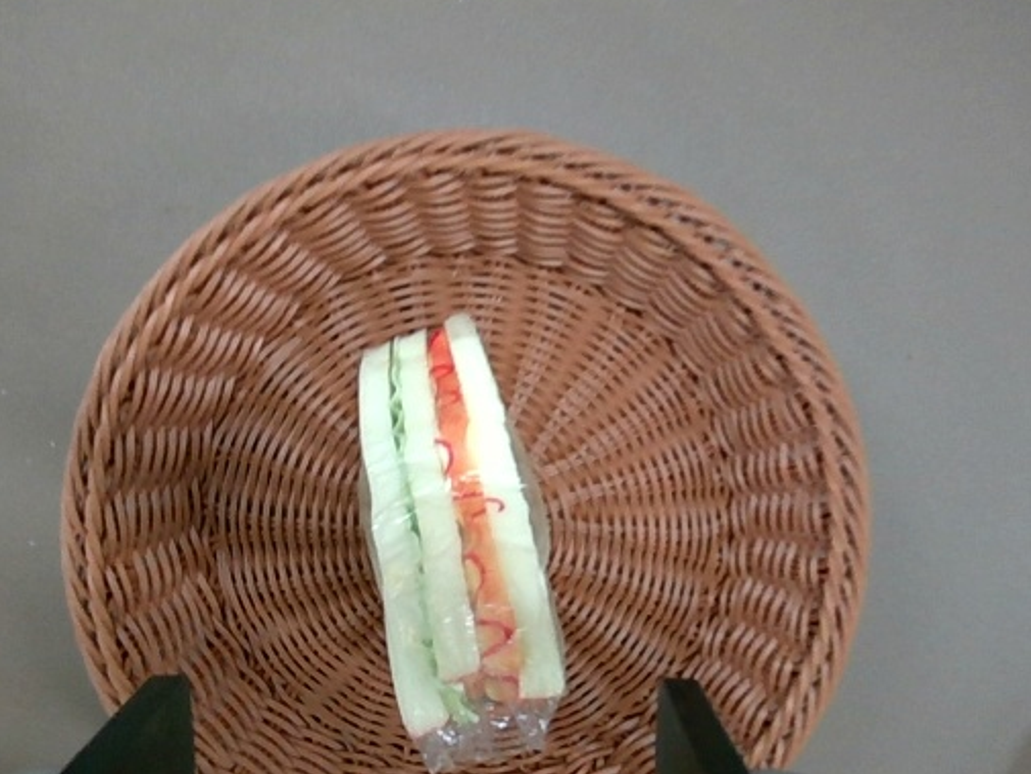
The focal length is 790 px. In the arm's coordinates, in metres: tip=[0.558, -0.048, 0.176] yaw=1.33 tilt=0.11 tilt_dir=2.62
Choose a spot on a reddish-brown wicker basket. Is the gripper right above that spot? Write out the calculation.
Reddish-brown wicker basket: at (672, 387)
Where the gripper would land: (439, 609)
Offset right in the image ~ 0.094 m
Offset up in the image ~ 0.062 m
Image right, in the arm's axes = (cos(yaw), sin(yaw)) = (cos(1.33), sin(1.33)) = (0.238, 0.971)
Image up, in the arm's axes = (-sin(yaw), cos(yaw)) = (-0.971, 0.238)
Move = offset right * image right + offset up * image up = 0.094 * (0.238, 0.971) + 0.062 * (-0.971, 0.238) = (-0.038, 0.106) m
Target = tip + move = (0.558, -0.048) + (-0.038, 0.106) = (0.520, 0.058) m
Length of the move = sqrt((-0.038)**2 + 0.106**2) = 0.113 m
Lined up (within 0.02 m)? 0.113 >= 0.02, so no
